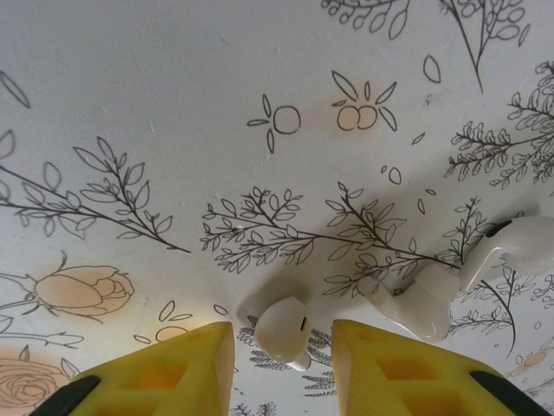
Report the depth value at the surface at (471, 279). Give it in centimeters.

Maybe 10 cm.

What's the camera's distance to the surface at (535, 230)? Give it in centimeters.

The camera is 9 cm from the surface at (535, 230).

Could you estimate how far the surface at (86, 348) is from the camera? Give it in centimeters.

Somewhere near 8 cm.

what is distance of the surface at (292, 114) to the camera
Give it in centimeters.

The depth is 6 cm.

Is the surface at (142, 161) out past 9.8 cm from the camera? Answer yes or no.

no

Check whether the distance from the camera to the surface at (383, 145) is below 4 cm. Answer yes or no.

no

